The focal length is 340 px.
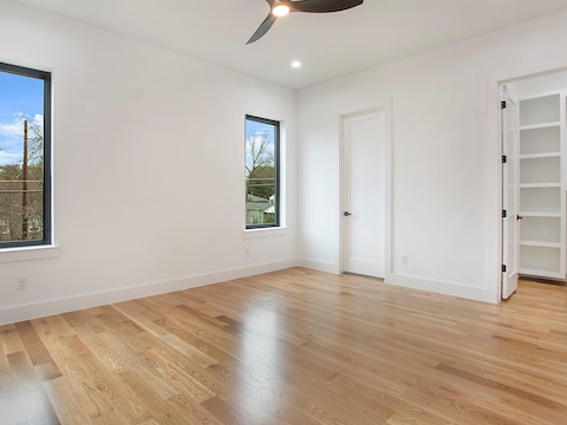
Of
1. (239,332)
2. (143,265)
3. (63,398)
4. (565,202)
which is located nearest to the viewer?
(63,398)

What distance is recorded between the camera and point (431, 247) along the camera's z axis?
441 centimetres

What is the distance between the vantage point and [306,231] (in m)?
5.68

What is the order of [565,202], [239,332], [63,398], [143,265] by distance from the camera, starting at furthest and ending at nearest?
[565,202] → [143,265] → [239,332] → [63,398]

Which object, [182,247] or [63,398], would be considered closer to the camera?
[63,398]

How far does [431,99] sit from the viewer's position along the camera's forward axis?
4.33m

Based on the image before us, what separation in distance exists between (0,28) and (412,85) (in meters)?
4.47

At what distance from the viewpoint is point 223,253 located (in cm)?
467

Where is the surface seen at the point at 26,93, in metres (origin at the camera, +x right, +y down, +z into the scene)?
(-2.51, -1.16, 3.05)

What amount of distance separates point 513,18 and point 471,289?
285 centimetres

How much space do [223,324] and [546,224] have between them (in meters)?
4.73

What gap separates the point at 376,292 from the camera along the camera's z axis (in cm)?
431

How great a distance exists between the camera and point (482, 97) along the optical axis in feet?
13.0

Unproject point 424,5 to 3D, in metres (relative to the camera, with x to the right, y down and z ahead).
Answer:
(1.28, -1.91, 3.24)

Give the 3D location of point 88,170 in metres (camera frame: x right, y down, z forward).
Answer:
(-2.01, -0.43, 3.30)

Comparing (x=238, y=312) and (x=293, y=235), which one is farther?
(x=293, y=235)

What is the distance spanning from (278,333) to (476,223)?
8.64 feet

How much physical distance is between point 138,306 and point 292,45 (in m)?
3.39

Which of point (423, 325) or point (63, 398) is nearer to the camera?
point (63, 398)

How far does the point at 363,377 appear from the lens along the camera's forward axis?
2.27 metres

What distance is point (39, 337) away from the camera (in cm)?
262

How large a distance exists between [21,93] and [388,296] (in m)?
4.41

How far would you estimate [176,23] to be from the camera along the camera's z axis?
3.35m
